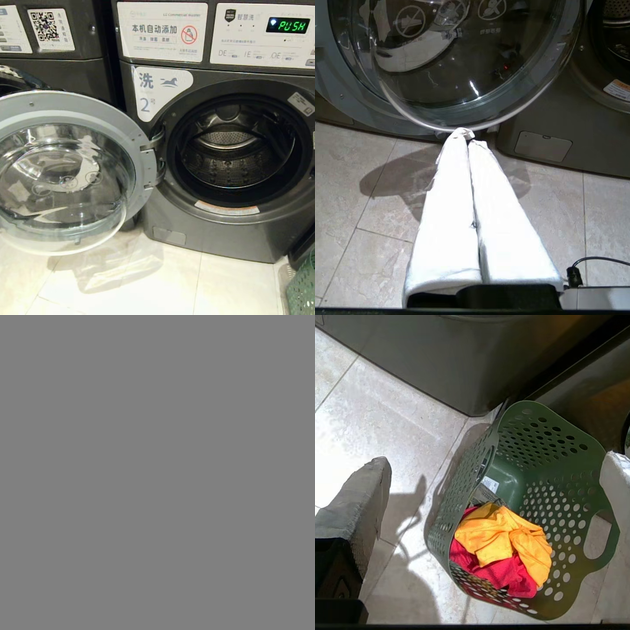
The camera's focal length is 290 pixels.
Quick check: how far is the point at (573, 243) from the point at (598, 124) (cm)? Answer: 36.2
What's the camera depth reading for the point at (622, 150) (cm)? Answer: 92.9
From where the camera is, is the point at (598, 124) the more distant one compared to the point at (531, 161)? Answer: No.
Estimate the camera's range to the point at (573, 243). Use cm. Answer: 89.6
